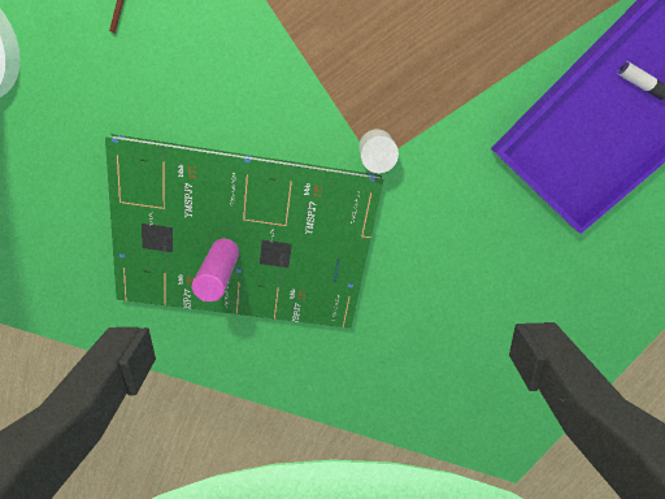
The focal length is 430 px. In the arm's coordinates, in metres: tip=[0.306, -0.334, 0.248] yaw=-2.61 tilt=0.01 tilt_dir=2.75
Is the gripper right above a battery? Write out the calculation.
Battery: at (642, 79)
Where the gripper would land: (328, 138)
Error right in the image: about 0.244 m
Error up in the image: about 0.044 m
Image right, in the arm's axes = (cos(yaw), sin(yaw)) = (cos(-2.61), sin(-2.61)) = (-0.862, -0.507)
Image up, in the arm's axes = (-sin(yaw), cos(yaw)) = (0.507, -0.862)
Move = error right * image right + error up * image up = 0.244 * (-0.862, -0.507) + 0.044 * (0.507, -0.862) = (-0.188, -0.162) m
Target = tip + move = (0.306, -0.334) + (-0.188, -0.162) = (0.118, -0.496) m
Distance to move = sqrt((-0.188)^2 + (-0.162)^2) = 0.248 m
Lined up (within 0.02 m)? 0.248 >= 0.02, so no
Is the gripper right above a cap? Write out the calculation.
Cap: at (378, 151)
Where the gripper would land: (328, 138)
Error right in the image: about 0.040 m
Error up in the image: about -0.004 m
Image right, in the arm's axes = (cos(yaw), sin(yaw)) = (cos(-2.61), sin(-2.61)) = (-0.862, -0.507)
Image up, in the arm's axes = (-sin(yaw), cos(yaw)) = (0.507, -0.862)
Move = error right * image right + error up * image up = 0.040 * (-0.862, -0.507) + (-0.004) * (0.507, -0.862) = (-0.037, -0.017) m
Target = tip + move = (0.306, -0.334) + (-0.037, -0.017) = (0.269, -0.351) m
Distance to move = sqrt((-0.037)^2 + (-0.017)^2) = 0.041 m
Lined up (within 0.02 m)? 0.041 >= 0.02, so no
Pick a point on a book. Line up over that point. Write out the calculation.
Book: at (248, 205)
Where the gripper would land: (328, 138)
Error right in the image: about -0.070 m
Error up in the image: about -0.054 m
Image right, in the arm's axes = (cos(yaw), sin(yaw)) = (cos(-2.61), sin(-2.61)) = (-0.862, -0.507)
Image up, in the arm's axes = (-sin(yaw), cos(yaw)) = (0.507, -0.862)
Move = error right * image right + error up * image up = -0.070 * (-0.862, -0.507) + (-0.054) * (0.507, -0.862) = (0.033, 0.082) m
Target = tip + move = (0.306, -0.334) + (0.033, 0.082) = (0.339, -0.252) m
Distance to move = sqrt(0.033^2 + 0.082^2) = 0.088 m
Lined up before the move (within 0.02 m)? 0.088 >= 0.02, so no
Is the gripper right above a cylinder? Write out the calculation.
Cylinder: at (216, 270)
Where the gripper would land: (328, 138)
Error right in the image: about -0.090 m
Error up in the image: about -0.085 m
Image right, in the arm's axes = (cos(yaw), sin(yaw)) = (cos(-2.61), sin(-2.61)) = (-0.862, -0.507)
Image up, in the arm's axes = (-sin(yaw), cos(yaw)) = (0.507, -0.862)
Move = error right * image right + error up * image up = -0.090 * (-0.862, -0.507) + (-0.085) * (0.507, -0.862) = (0.034, 0.119) m
Target = tip + move = (0.306, -0.334) + (0.034, 0.119) = (0.340, -0.215) m
Distance to move = sqrt(0.034^2 + 0.119^2) = 0.124 m
Lined up (within 0.02 m)? 0.124 >= 0.02, so no
